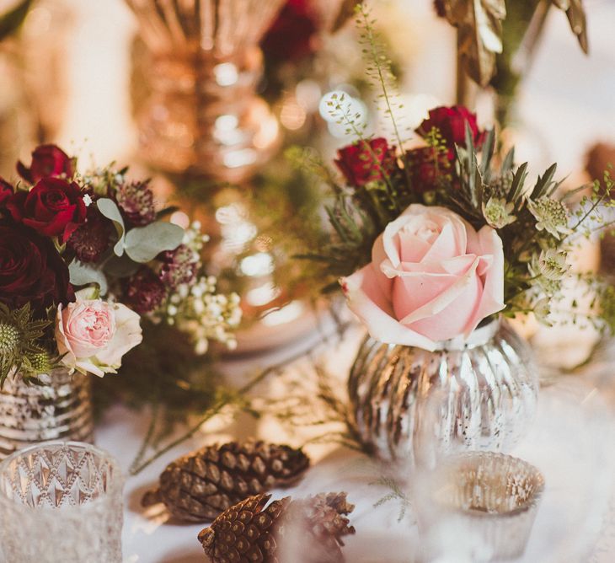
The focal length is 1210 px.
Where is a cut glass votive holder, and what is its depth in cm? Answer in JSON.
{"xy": [479, 507], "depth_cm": 60.8}
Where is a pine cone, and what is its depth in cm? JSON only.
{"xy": [224, 477], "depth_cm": 67.2}
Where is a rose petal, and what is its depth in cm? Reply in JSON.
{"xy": [379, 317], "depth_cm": 61.3}
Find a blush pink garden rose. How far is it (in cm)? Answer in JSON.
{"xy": [428, 278], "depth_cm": 60.4}
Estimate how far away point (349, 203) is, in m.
0.676
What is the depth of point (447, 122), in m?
0.640
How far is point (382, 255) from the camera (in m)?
0.627
